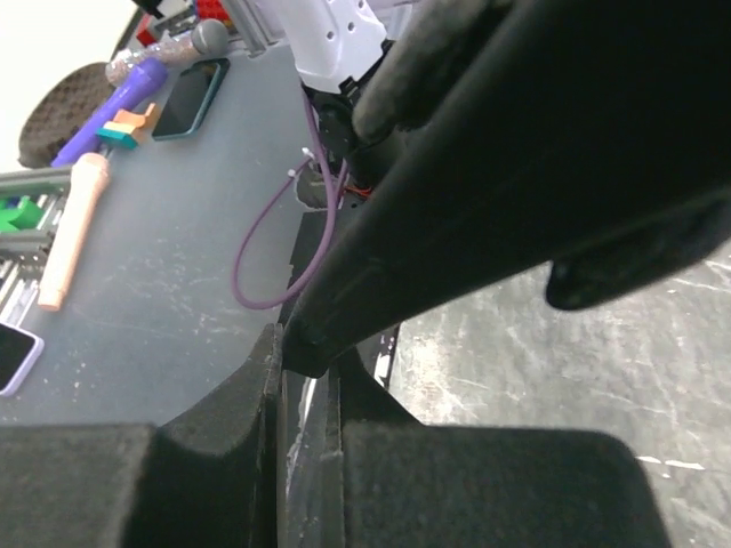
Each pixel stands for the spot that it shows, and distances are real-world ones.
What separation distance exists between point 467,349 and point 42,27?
2.618 meters

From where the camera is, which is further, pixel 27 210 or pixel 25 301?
pixel 27 210

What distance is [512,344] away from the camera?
0.399 metres

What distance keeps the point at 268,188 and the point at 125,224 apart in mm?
218

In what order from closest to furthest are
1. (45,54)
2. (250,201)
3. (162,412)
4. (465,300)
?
(465,300) → (162,412) → (250,201) → (45,54)

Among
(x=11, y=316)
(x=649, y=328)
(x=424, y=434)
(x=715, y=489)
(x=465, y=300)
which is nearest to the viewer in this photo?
(x=424, y=434)

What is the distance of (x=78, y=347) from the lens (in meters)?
0.554

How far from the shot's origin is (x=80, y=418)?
1.637 feet

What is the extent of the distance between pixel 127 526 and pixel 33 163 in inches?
53.30

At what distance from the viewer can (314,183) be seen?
1.784 ft

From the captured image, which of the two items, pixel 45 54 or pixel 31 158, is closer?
pixel 31 158

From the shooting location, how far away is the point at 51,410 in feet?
1.705

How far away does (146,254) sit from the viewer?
0.591m

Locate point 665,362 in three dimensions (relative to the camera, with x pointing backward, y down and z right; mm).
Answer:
(-359, 62, 210)

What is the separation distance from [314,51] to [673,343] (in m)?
0.334

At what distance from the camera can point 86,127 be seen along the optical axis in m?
0.746

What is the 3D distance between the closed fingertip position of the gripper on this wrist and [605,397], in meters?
0.288

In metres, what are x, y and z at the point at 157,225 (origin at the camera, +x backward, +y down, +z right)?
(-0.613, -0.062, -0.265)

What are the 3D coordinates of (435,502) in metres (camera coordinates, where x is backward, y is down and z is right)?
(-0.031, 0.014, 0.004)

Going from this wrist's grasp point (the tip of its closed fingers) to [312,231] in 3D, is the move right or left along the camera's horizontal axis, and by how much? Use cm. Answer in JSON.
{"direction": "left", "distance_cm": 4.1}

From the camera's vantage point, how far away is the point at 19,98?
2076 millimetres

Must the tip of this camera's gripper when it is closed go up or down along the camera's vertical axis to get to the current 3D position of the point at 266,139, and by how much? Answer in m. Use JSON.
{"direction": "up", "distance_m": 0.189}

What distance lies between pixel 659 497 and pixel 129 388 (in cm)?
46.3

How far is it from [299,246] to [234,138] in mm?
226

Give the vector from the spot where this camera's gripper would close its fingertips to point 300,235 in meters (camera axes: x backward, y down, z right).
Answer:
(-0.372, -0.058, -0.053)

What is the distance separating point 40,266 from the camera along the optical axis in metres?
0.650

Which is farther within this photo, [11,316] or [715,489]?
[11,316]
